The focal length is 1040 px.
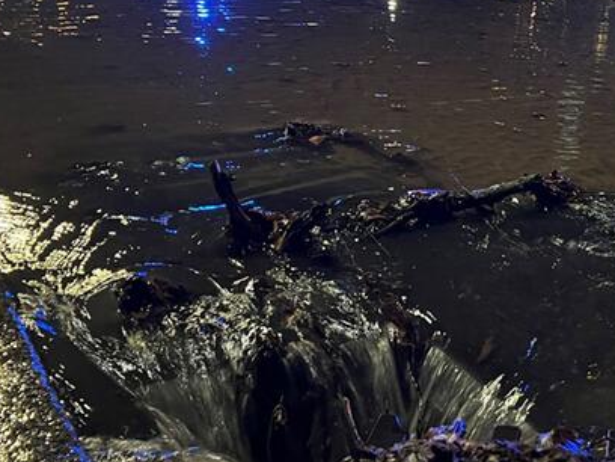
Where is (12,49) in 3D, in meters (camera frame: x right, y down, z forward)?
(-1.88, -1.18, 7.05)

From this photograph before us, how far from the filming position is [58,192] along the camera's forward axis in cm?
444

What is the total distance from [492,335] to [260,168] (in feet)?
5.69

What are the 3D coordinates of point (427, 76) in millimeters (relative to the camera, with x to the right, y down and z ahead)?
(743, -957, 6395)

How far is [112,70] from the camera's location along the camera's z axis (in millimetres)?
6500

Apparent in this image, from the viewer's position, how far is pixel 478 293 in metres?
3.54

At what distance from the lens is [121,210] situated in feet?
13.9

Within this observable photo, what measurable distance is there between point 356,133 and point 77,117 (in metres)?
1.44

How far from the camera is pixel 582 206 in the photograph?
4205 mm

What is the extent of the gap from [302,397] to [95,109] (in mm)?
3026

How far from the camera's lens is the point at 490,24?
26.2ft

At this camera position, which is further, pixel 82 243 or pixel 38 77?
pixel 38 77

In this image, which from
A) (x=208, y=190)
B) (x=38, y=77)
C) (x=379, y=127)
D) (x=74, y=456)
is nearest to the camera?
(x=74, y=456)

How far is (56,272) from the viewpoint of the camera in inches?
145

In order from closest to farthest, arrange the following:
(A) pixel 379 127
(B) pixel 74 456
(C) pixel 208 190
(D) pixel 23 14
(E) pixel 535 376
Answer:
(B) pixel 74 456 < (E) pixel 535 376 < (C) pixel 208 190 < (A) pixel 379 127 < (D) pixel 23 14

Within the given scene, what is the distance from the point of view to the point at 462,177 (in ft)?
14.9

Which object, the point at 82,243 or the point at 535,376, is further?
the point at 82,243

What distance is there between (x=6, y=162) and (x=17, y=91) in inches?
51.3

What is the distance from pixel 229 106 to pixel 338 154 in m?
1.06

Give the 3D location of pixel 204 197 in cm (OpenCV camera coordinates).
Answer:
(-41, -14, 435)

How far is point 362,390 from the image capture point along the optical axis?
3100mm

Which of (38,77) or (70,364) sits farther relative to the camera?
(38,77)

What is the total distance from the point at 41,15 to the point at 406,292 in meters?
5.52
